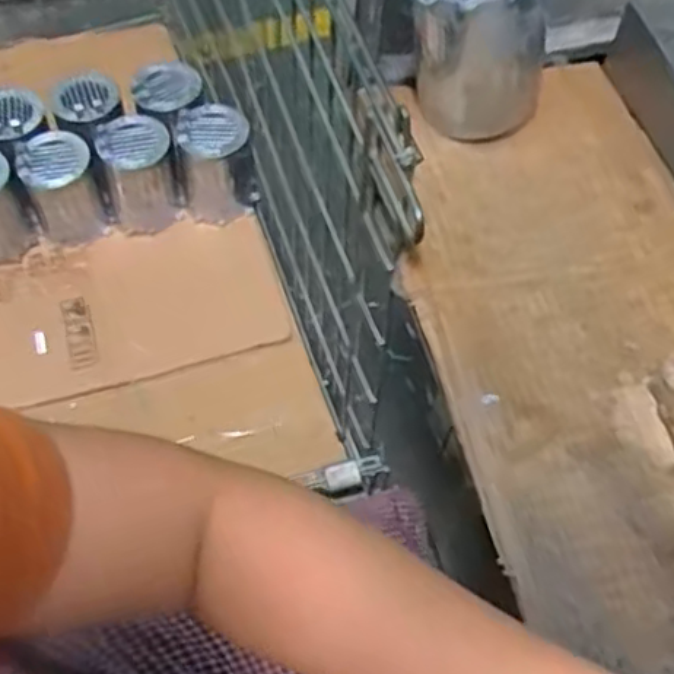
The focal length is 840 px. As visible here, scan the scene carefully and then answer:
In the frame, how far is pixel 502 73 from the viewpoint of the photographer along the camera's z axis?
1.910 feet

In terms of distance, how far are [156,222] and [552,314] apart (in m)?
0.641

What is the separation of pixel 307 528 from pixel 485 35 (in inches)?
14.22

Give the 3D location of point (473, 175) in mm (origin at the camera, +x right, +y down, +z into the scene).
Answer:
(95, -112, 621)

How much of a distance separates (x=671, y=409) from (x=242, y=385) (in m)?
0.558

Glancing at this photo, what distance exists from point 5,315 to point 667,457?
790mm

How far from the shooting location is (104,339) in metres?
1.008

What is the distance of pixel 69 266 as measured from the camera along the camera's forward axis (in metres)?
1.043

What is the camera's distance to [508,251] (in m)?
0.588

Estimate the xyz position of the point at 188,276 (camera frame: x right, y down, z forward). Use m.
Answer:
(-0.189, -0.074, 1.058)

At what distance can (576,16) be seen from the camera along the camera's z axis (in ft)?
2.392

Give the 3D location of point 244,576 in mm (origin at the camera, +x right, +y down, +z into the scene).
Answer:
(-39, 102, 343)

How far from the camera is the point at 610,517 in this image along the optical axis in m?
0.488

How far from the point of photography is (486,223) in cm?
59.8

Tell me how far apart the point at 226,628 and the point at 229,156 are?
75.7 centimetres

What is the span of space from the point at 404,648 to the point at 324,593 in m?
0.041

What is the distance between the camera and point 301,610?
0.347 metres

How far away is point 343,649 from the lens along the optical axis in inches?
13.74
